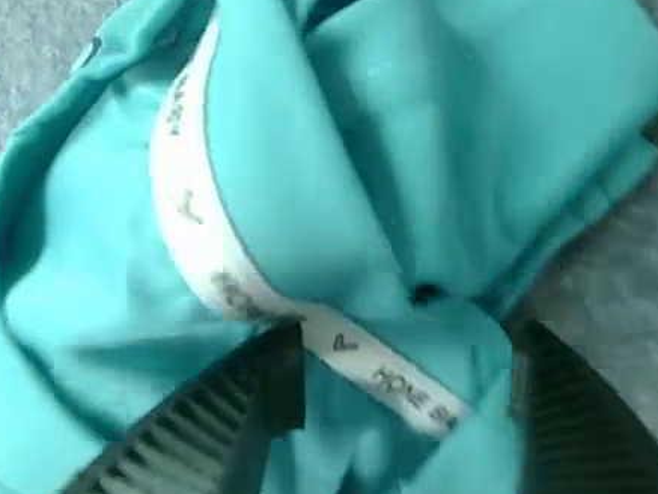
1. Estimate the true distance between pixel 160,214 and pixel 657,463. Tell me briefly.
Best guess: 8.0 cm.
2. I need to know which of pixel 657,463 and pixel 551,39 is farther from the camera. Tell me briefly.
Pixel 551,39 is farther.
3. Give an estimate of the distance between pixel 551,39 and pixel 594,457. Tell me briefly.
~6.8 cm
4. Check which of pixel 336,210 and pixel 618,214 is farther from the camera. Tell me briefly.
It would be pixel 618,214.
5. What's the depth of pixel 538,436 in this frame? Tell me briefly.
I'd say 9.7 cm.
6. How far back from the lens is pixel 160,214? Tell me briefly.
Looks like 11.0 cm.
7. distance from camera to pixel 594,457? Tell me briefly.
Depth: 9.1 cm.
